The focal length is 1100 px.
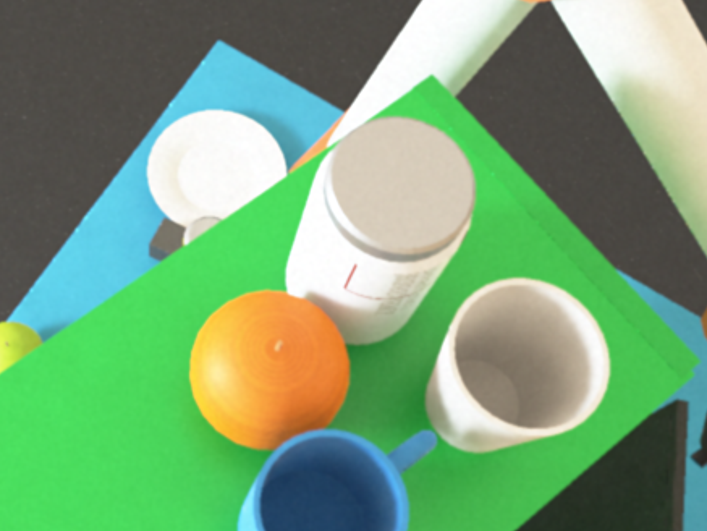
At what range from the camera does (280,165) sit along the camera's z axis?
1.297 metres

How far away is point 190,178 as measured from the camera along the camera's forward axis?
1282mm

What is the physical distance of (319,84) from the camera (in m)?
2.425

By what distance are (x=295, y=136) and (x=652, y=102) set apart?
0.626 m

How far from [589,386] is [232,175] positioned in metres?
0.805

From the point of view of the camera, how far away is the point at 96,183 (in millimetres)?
2250

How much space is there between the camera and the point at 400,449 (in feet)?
1.730

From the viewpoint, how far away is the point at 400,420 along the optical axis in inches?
24.17

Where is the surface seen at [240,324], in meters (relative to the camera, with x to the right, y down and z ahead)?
(-0.056, 0.029, 0.544)

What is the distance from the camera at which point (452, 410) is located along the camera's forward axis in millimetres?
558

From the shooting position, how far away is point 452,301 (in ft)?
2.116

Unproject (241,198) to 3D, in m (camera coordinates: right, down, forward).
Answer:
(-0.131, -0.079, 1.285)

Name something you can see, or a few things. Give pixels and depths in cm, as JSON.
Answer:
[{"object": "plate", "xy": [212, 165], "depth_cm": 129.3}, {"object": "cup", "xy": [516, 368], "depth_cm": 61.8}, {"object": "jar", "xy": [381, 225], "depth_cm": 50.3}]
